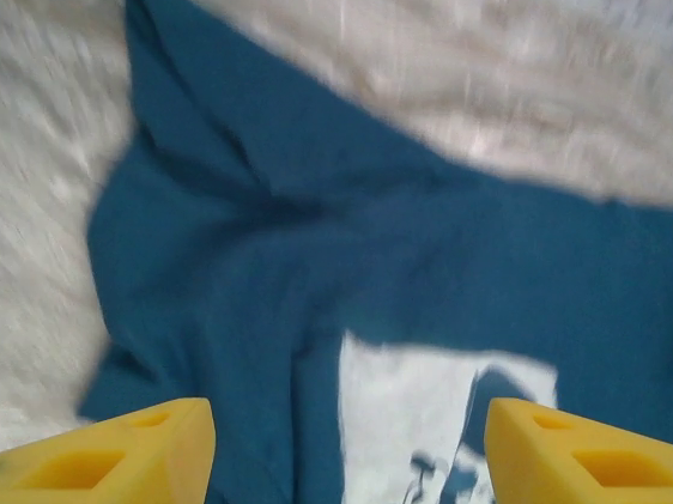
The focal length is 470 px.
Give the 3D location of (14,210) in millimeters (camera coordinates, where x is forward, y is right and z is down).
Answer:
(220, -151, -20)

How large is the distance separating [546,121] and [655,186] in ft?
0.46

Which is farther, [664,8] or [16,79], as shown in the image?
[664,8]

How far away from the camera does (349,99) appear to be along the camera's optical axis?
0.997 ft

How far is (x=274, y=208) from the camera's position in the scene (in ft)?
0.89

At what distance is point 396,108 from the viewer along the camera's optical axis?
32.1 cm

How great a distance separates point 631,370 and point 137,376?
36.0cm

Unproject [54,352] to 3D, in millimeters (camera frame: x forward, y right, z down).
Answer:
(217, -130, 47)

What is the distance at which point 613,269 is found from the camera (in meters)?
0.38

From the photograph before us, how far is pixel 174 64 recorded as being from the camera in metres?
0.26

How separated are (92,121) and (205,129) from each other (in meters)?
0.06

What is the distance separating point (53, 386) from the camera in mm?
215

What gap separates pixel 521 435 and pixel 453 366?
0.24m

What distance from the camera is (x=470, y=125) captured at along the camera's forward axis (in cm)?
34.7

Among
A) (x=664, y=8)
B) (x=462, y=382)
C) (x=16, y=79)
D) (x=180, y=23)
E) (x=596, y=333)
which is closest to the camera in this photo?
(x=16, y=79)

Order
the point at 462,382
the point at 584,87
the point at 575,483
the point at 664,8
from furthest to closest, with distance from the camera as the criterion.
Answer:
the point at 664,8 → the point at 584,87 → the point at 462,382 → the point at 575,483

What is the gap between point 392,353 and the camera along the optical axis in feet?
0.95

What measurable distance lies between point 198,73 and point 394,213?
0.470 feet

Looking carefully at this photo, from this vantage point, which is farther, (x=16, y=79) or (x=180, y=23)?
(x=180, y=23)

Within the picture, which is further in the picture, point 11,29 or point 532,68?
point 532,68

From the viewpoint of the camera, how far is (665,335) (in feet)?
1.28

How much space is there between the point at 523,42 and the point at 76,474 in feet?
1.40

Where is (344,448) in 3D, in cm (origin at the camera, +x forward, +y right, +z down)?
(26.3, 0.4, 11.0)
